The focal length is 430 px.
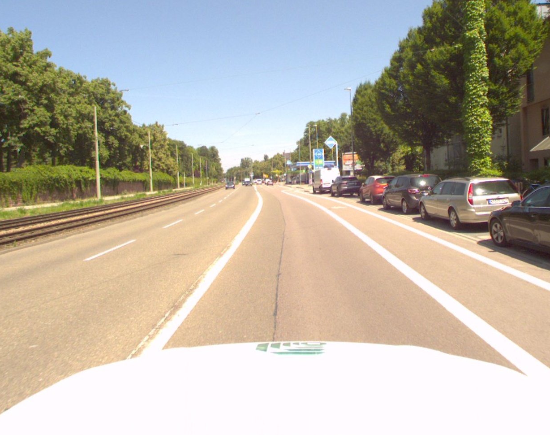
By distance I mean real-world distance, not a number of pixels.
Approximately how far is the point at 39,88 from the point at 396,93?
108 feet

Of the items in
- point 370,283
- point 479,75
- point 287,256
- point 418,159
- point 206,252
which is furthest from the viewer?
point 418,159

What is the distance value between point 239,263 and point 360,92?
123 feet

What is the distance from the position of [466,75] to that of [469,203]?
424 inches

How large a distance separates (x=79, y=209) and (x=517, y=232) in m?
27.6

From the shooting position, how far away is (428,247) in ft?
31.5

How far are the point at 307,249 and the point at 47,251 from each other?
20.7ft

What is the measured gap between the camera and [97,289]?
6.49 meters

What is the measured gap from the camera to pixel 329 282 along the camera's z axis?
21.3ft

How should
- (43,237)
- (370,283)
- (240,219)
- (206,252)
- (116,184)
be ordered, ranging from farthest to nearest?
(116,184), (240,219), (43,237), (206,252), (370,283)

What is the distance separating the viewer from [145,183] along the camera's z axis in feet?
237

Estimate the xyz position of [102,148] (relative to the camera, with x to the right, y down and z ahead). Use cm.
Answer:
(-2087, -835, 5280)

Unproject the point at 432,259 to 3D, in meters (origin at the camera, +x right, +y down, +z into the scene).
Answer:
(3.01, 0.78, 8.32)

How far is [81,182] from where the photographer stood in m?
44.1

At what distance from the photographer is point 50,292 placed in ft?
20.9

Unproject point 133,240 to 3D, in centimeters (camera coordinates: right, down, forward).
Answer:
(-383, 58, 1197)

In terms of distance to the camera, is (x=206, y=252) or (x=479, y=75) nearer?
(x=206, y=252)

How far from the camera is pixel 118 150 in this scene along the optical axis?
6361 centimetres

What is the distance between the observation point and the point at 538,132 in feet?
78.5

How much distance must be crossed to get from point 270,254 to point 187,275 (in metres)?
2.22

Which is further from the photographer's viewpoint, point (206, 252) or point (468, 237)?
point (468, 237)

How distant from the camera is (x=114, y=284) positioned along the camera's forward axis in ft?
22.3

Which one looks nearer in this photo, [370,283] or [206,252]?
[370,283]
